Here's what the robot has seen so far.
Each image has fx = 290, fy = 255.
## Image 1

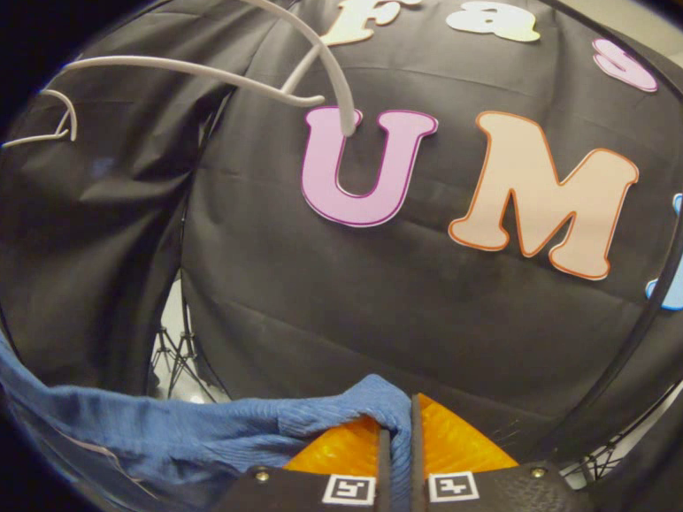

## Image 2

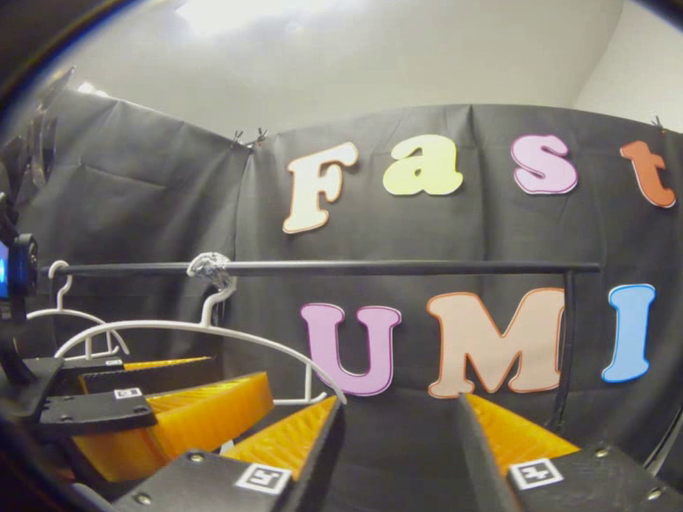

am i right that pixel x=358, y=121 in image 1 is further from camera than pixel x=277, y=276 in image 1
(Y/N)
N
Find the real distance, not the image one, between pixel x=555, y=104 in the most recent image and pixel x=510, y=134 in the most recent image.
316mm
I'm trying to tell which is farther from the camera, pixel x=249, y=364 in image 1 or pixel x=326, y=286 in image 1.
Pixel x=249, y=364 in image 1
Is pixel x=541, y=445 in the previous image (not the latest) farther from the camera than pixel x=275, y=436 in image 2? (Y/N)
Y
